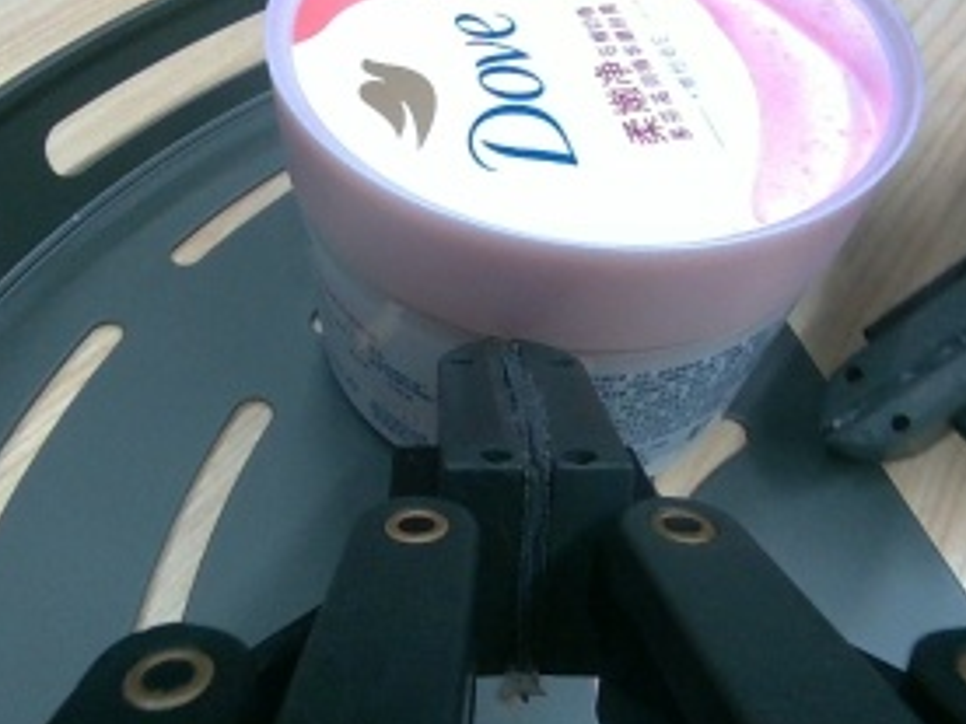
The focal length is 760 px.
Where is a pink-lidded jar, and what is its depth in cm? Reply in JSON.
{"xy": [596, 138], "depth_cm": 9.1}
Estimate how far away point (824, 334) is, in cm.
17.3
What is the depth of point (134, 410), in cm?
15.6
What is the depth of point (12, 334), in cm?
16.4
